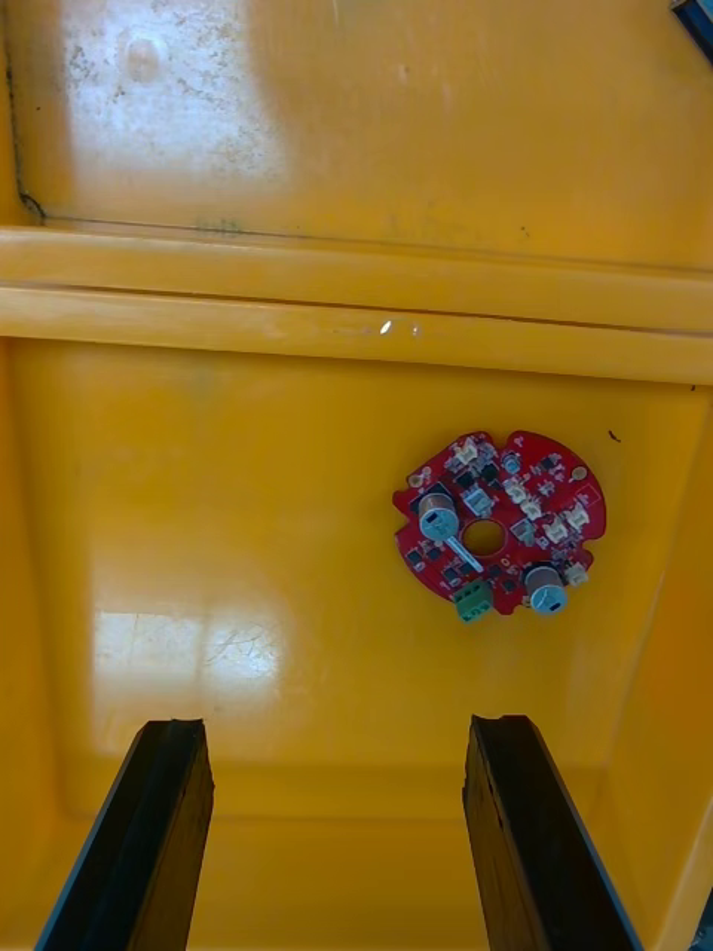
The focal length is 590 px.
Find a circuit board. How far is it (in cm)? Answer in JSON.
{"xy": [541, 500], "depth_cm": 25.1}
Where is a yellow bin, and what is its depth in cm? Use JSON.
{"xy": [226, 302], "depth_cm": 17.1}
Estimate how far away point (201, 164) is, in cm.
21.7
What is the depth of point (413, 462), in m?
0.258
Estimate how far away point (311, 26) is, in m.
0.203
